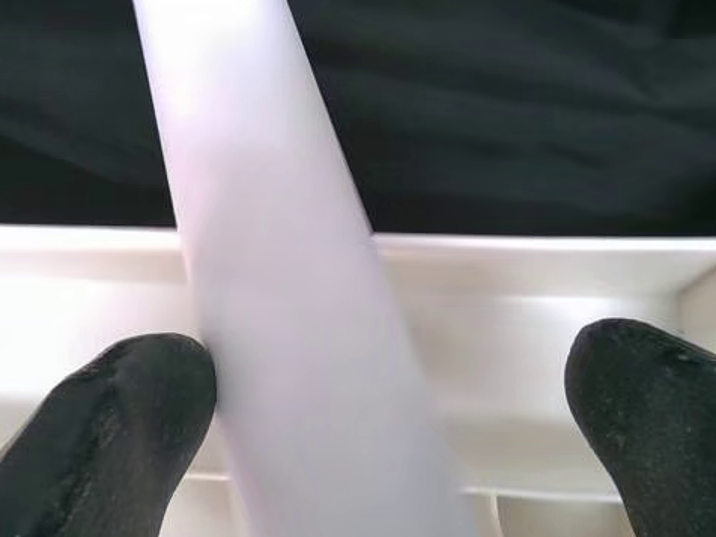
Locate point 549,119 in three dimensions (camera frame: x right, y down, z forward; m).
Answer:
(0.048, -0.037, 0.157)

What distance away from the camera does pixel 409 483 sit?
8.5cm

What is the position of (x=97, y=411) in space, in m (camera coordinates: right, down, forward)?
(-0.029, 0.016, 0.066)

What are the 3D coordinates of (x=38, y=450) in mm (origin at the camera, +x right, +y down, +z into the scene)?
(-33, 19, 61)

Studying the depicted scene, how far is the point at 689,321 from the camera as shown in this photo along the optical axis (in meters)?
0.138

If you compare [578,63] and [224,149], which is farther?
[578,63]

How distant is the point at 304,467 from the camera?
0.088 meters

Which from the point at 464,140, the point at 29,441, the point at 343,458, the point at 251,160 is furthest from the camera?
the point at 464,140

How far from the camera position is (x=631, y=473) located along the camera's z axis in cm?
8.2

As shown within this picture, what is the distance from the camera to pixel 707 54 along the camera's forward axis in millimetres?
159

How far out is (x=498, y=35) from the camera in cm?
16.6

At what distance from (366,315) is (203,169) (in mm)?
42

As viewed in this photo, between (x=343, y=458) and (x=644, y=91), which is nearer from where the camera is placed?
(x=343, y=458)

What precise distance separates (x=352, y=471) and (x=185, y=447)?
0.98 inches

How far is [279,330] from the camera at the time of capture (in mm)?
98

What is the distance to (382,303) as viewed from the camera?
0.339ft

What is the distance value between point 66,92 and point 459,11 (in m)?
0.110

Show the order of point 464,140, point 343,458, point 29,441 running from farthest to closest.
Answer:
point 464,140 > point 343,458 > point 29,441

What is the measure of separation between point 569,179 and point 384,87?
0.053 m

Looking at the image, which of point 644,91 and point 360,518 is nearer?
point 360,518

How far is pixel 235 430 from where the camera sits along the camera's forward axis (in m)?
0.098

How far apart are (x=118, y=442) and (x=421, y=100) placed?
4.80 inches

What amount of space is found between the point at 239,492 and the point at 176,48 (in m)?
0.089
